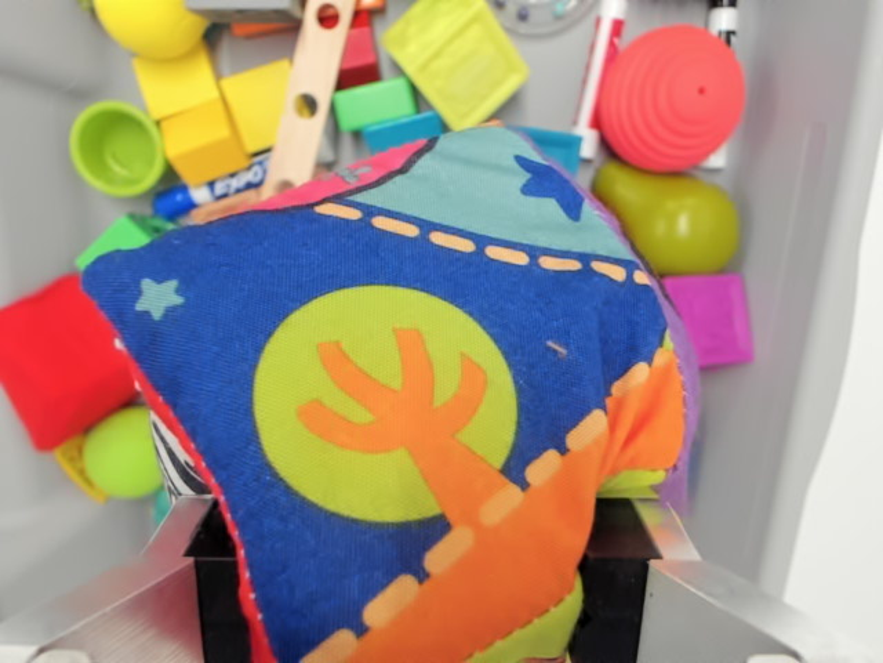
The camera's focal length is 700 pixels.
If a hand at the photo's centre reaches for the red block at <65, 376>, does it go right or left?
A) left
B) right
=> A)
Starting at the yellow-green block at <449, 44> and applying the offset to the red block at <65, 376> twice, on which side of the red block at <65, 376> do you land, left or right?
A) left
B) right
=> A)
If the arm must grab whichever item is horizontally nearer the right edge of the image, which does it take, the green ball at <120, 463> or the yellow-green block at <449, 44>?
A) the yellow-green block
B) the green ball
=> A)
